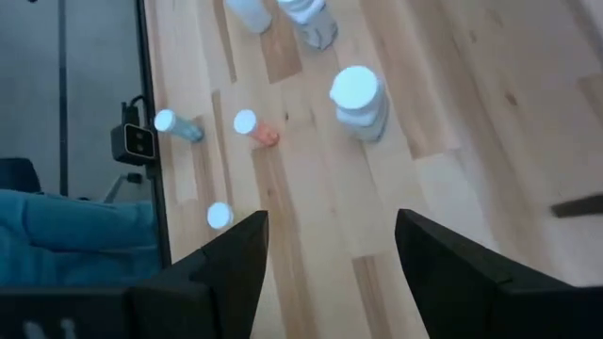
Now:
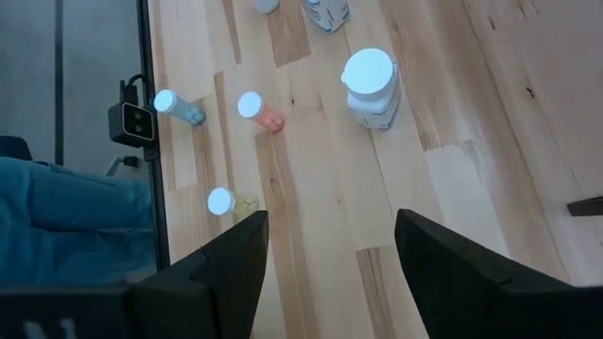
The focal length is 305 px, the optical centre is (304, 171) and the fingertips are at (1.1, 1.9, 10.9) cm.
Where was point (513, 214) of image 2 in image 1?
[502, 217]
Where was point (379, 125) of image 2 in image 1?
[369, 137]
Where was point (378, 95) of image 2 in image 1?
[365, 109]
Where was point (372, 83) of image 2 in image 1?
[359, 99]
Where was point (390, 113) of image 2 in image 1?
[379, 125]
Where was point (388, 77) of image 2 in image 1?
[373, 93]
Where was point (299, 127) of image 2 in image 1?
[293, 140]
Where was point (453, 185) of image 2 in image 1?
[443, 192]
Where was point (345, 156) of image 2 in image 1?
[338, 167]
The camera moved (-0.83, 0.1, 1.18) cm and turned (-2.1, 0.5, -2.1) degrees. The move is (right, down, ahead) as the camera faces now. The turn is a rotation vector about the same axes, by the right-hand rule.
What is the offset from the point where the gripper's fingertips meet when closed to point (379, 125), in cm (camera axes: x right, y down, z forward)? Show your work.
Match in image 1: (369, 137)
Lens distortion: small
Corrected for the turn = (369, 137) rotated by (2.1, -0.5, 2.1) degrees = (368, 128)
Disparity in x = 368 - 379 = -11 px
Pixels from centre = 368 - 304 = 64 px
Depth = (focal length * move right - pixels from centre * move ahead) / disparity = (305 * (-0.83) - 64 * 1.18) / (-11) = (-253.15 - 75.52) / (-11) = -328.67 / (-11) = 29.9 cm
Right of the camera = (x - centre x) * depth / focal length = (379 - 304) * 29.9 / 305 = 7.4 cm
Down from the camera = (y - centre y) * depth / focal length = (125 - 171) * 29.9 / 305 = -4.5 cm
Offset = (right, down, depth) - fingertips = (7.4, -4.5, 29.9) - (1.1, 1.9, 10.9) = (6.3, -6.4, 19.0) cm
Would closing now pinch that exact spot? no
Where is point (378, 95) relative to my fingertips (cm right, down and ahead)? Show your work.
Match in image 1: (365, 109)
Lens distortion: small
Corrected for the turn = (365, 109) rotated by (2.1, -0.5, 2.1) degrees = (365, 100)
Disparity in x = 365 - 378 = -13 px
Pixels from centre = 365 - 304 = 61 px
Depth = (focal length * move right - pixels from centre * move ahead) / disparity = (305 * (-0.83) - 61 * 1.18) / (-13) = (-253.15 - 71.98) / (-13) = -325.13 / (-13) = 25.0 cm
Right of the camera = (x - centre x) * depth / focal length = (378 - 304) * 25.0 / 305 = 6.1 cm
Down from the camera = (y - centre y) * depth / focal length = (95 - 171) * 25.0 / 305 = -6.2 cm
Offset = (right, down, depth) - fingertips = (6.1, -6.2, 25.0) - (1.1, 1.9, 10.9) = (5.0, -8.1, 14.1) cm
Would closing now pinch that exact spot? no
